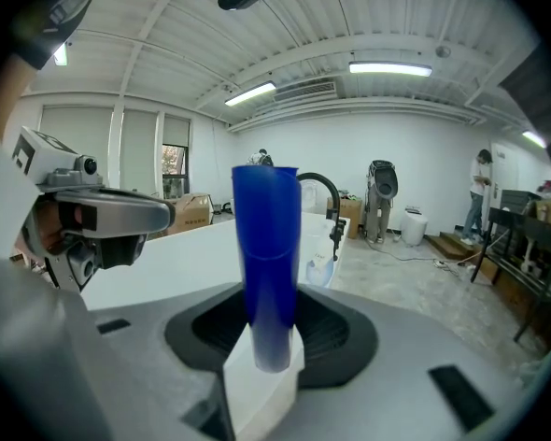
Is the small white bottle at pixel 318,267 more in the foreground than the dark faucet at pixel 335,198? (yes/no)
Yes

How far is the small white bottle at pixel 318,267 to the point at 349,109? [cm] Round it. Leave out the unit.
324

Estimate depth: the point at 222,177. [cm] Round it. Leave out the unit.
372

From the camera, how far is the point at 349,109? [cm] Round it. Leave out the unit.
213

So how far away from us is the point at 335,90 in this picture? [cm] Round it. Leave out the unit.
171

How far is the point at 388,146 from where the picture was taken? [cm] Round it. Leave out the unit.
201

